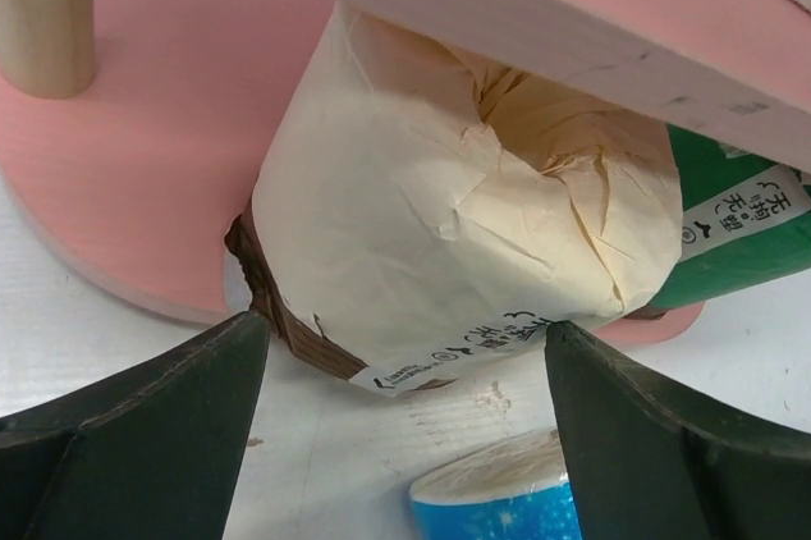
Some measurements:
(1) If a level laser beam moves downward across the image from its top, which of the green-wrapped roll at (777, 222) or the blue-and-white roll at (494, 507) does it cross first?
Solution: The green-wrapped roll.
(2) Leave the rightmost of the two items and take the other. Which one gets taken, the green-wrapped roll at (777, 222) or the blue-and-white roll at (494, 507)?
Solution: The blue-and-white roll.
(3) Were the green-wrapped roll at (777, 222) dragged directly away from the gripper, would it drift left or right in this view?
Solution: Right.
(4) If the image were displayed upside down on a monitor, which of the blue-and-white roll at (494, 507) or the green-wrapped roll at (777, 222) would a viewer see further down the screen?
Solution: The green-wrapped roll.
